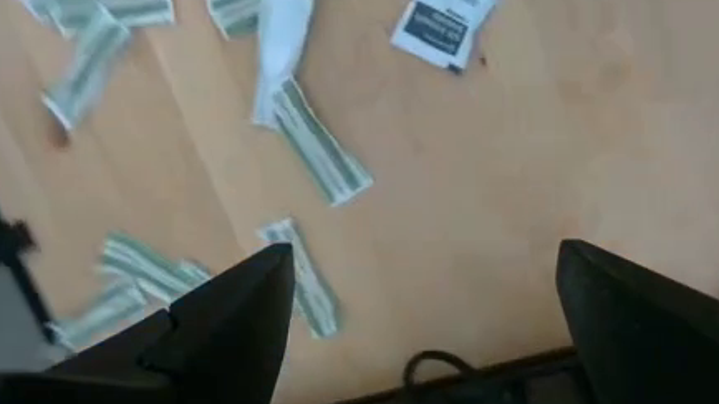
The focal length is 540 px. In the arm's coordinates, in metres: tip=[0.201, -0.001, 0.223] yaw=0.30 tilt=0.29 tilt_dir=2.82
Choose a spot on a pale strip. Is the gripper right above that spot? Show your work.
Pale strip: pixel (342, 176)
Where the gripper would land: (474, 130)
Error right in the image ≈ -0.082 m
Error up in the image ≈ -0.033 m
Image right, in the arm's axes = (cos(yaw), sin(yaw)) = (cos(0.30), sin(0.30)) = (0.955, 0.296)
Image up, in the arm's axes = (-sin(yaw), cos(yaw)) = (-0.296, 0.955)
Move = error right × image right + error up × image up = -0.082 × (0.955, 0.296) + (-0.033) × (-0.296, 0.955) = (-0.069, -0.056) m
Target = tip + move = (0.201, -0.001) + (-0.069, -0.056) = (0.132, -0.057) m
Length of the move = √((-0.069)² + (-0.056)²) = 0.089 m
Lined up (within 0.02 m)? 0.089 ≥ 0.02, so no
